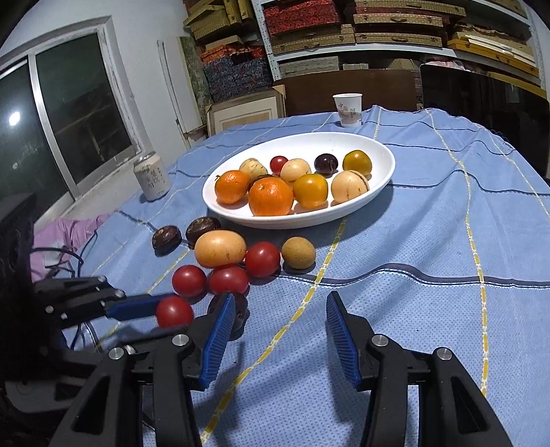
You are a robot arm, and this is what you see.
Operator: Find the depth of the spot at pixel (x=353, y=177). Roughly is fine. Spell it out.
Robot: twenty-one centimetres
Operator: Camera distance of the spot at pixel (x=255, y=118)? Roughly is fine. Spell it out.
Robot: one hundred forty-four centimetres
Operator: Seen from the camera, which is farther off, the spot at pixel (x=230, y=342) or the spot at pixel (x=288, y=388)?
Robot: the spot at pixel (x=230, y=342)
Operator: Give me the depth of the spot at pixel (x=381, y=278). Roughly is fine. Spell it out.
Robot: fourteen centimetres
